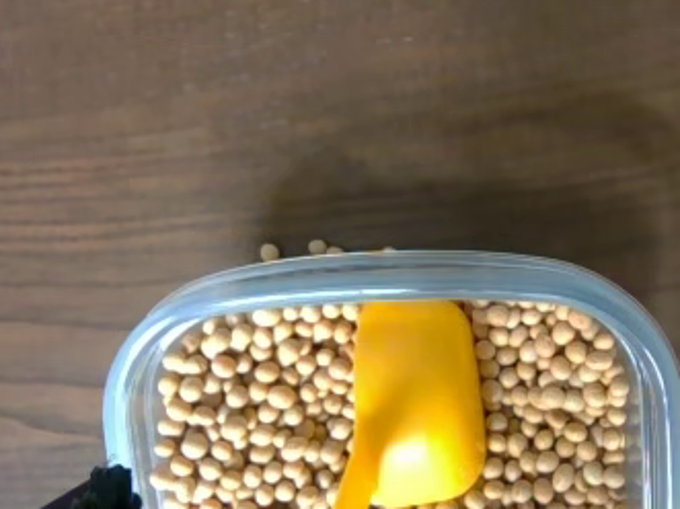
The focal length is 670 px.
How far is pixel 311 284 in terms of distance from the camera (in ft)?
0.592

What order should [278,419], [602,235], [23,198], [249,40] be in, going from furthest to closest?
[23,198] > [249,40] > [602,235] > [278,419]

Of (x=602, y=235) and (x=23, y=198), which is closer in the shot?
(x=602, y=235)

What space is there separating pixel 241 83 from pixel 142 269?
0.265ft

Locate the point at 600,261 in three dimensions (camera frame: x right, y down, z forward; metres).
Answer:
(0.093, 0.002, 0.227)

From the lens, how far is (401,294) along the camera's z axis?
0.580 ft

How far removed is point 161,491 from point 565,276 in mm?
133

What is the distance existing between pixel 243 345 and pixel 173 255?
3.06 inches

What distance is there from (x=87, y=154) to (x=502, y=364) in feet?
0.566

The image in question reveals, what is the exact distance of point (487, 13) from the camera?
0.736 ft

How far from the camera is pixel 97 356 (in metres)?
0.280

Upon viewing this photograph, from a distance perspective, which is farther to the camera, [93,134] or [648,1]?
[93,134]

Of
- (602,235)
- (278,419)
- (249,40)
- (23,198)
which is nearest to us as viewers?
(278,419)

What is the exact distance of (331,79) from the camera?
24.1cm

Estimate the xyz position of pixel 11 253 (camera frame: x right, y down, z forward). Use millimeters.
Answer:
(-125, 0, 281)

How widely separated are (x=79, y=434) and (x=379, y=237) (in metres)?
0.149

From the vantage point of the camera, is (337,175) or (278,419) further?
(337,175)

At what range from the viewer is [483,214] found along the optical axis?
0.235 metres

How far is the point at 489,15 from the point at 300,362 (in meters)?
0.132

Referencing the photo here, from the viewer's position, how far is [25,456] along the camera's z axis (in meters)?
0.296

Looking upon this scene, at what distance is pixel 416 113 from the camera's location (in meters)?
0.235

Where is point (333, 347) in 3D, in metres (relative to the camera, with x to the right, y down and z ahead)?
(-0.001, 0.028, 0.204)

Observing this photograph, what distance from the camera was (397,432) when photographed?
17.8cm
